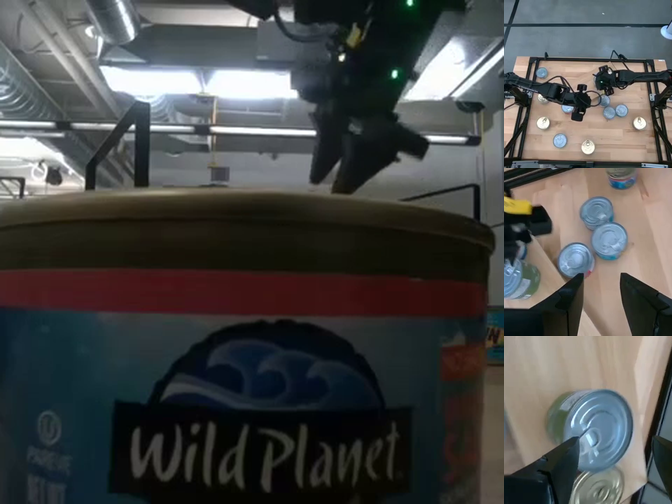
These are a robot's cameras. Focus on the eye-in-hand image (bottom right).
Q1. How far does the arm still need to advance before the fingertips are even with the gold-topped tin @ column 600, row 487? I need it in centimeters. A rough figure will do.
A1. 7 centimetres

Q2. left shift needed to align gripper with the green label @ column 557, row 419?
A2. yes

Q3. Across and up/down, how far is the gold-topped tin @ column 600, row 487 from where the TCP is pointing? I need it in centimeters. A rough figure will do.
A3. left: 1 centimetre and down: 11 centimetres

